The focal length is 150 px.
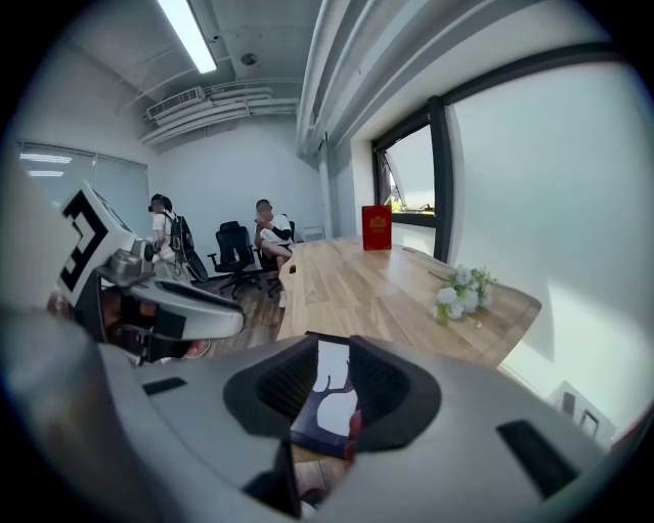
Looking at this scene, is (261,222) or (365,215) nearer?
(365,215)

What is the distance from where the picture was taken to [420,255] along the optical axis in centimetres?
74.4

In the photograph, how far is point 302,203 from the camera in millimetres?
2425

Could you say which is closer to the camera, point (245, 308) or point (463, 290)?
point (463, 290)

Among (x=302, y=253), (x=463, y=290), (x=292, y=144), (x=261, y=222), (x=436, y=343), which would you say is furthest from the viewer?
(x=292, y=144)

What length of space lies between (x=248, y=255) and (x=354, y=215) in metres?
1.704

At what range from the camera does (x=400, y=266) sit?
629mm

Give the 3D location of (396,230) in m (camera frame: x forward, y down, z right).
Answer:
(1.481, -0.314, 0.711)

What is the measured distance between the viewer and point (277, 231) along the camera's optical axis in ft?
6.003

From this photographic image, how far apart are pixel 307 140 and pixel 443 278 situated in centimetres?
218.9

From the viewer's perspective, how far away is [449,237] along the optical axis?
0.876m

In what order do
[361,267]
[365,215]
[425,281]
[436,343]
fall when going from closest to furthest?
[436,343] → [425,281] → [361,267] → [365,215]

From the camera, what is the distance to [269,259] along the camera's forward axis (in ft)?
5.989

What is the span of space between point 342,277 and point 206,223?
9.116ft

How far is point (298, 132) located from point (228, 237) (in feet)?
5.917

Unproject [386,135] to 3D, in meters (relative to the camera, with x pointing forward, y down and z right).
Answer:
(1.218, -1.252, 0.583)

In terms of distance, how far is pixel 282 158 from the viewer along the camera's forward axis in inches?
84.63

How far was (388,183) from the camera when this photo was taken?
5.202 ft

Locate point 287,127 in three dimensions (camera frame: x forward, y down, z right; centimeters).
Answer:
(198.9, -216.1, -65.9)

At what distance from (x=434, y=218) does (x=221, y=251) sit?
2.684 meters

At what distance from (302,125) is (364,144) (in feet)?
2.324

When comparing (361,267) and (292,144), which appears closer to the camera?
(361,267)

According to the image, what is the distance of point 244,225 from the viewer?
2366 mm
